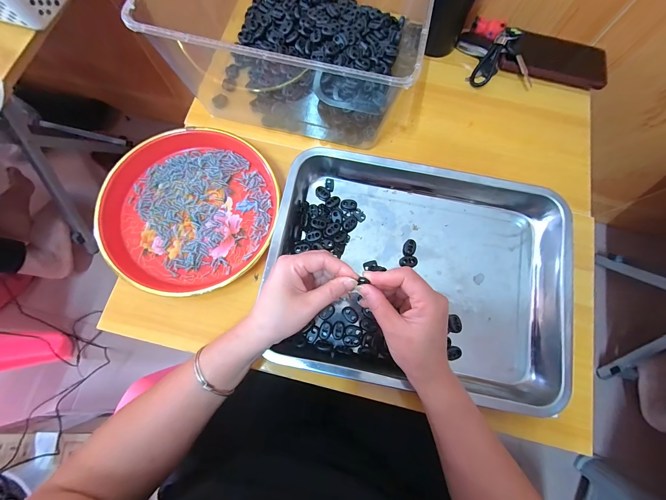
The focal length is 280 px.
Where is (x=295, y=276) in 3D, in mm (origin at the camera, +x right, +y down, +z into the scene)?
(-35, 25, 266)

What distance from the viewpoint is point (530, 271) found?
0.368 meters

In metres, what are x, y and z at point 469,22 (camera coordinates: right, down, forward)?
(0.243, -0.403, 0.502)

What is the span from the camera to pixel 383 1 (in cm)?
50.7

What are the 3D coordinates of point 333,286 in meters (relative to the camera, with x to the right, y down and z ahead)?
(0.000, 0.036, 0.273)

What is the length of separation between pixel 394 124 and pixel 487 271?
0.255m

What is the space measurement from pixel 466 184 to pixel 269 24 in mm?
412

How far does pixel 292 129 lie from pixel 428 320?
0.331 metres

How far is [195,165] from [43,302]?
895 millimetres

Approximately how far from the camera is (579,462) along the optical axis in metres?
0.826

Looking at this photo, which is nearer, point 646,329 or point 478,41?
point 478,41

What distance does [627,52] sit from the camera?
0.506 metres

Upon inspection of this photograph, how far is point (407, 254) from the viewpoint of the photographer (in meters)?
0.372

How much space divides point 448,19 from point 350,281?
0.449 m

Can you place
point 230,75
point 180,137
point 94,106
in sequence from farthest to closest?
1. point 94,106
2. point 230,75
3. point 180,137

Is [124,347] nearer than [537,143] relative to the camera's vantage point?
No

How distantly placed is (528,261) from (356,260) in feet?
0.745

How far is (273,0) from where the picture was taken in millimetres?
494

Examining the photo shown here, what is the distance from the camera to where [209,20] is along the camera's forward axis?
58.1 centimetres

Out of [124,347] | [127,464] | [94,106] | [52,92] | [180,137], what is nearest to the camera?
[127,464]

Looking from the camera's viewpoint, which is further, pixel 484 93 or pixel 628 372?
pixel 628 372

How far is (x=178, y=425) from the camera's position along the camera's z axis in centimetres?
26.4

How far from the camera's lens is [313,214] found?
379mm
